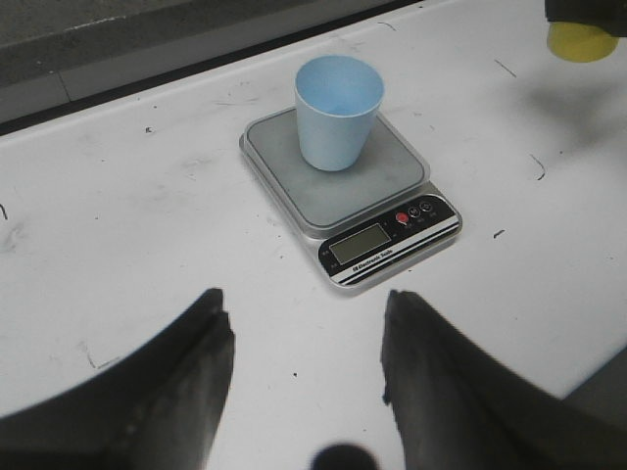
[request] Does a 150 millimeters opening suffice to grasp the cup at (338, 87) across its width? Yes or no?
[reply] yes
